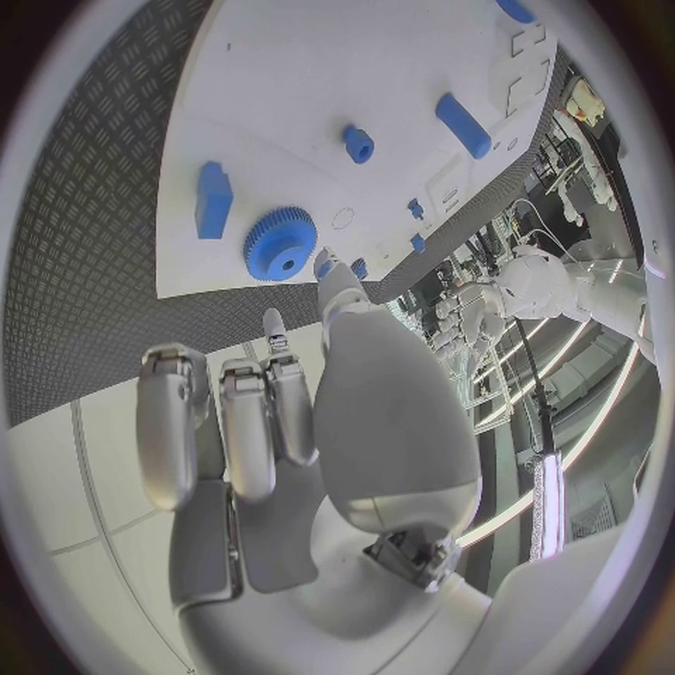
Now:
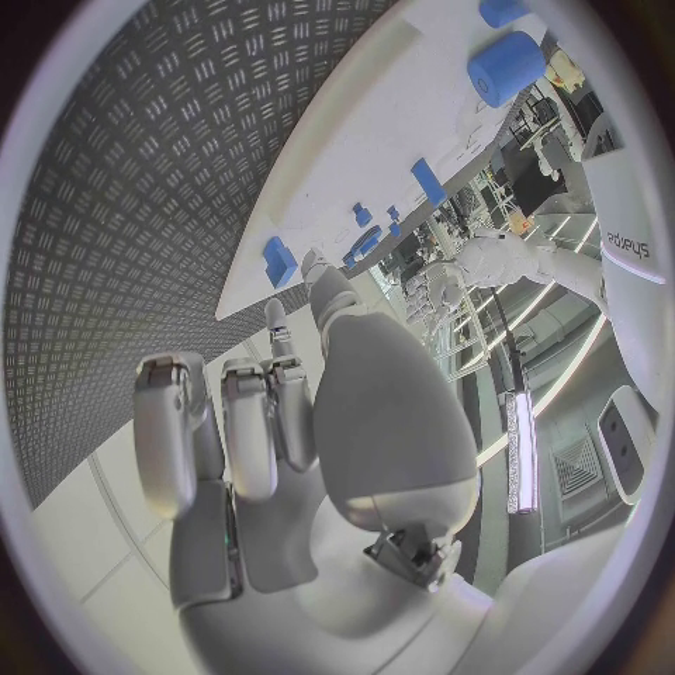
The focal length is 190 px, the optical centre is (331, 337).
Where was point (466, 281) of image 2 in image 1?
[507, 310]
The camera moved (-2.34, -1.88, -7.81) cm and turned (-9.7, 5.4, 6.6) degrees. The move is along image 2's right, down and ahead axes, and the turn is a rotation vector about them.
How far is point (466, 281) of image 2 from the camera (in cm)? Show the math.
Match in image 1: (507, 310)
Lens distortion: too large to triangulate
Depth ≈ 35.8 cm
